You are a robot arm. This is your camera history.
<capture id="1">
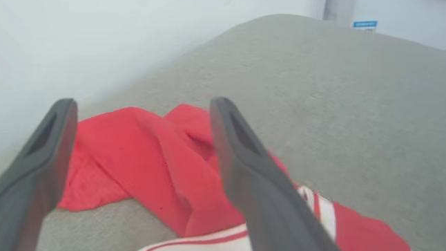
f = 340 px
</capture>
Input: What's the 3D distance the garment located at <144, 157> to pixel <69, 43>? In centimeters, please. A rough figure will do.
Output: 31 cm
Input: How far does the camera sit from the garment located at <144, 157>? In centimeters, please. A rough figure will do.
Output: 29 cm
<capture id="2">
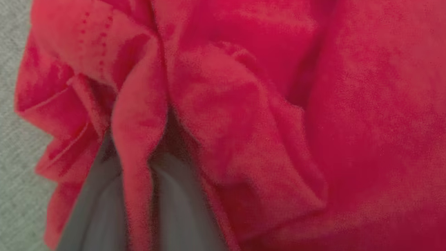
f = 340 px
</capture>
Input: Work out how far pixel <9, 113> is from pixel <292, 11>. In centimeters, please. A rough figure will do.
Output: 9 cm
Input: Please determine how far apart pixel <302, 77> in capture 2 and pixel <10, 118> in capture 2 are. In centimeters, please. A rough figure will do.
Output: 9 cm
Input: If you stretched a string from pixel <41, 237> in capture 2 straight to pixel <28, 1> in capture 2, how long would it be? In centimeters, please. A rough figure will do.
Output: 7 cm
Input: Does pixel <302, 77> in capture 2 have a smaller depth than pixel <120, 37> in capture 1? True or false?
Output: True
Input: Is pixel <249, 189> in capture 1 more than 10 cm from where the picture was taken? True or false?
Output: False
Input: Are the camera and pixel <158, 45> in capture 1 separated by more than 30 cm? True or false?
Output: True
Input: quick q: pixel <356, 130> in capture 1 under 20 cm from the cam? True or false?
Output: False
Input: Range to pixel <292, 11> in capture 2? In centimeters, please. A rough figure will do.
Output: 10 cm
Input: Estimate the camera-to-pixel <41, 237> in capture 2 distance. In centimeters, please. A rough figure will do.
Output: 9 cm
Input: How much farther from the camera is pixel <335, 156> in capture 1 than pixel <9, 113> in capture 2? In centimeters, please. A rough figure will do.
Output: 27 cm
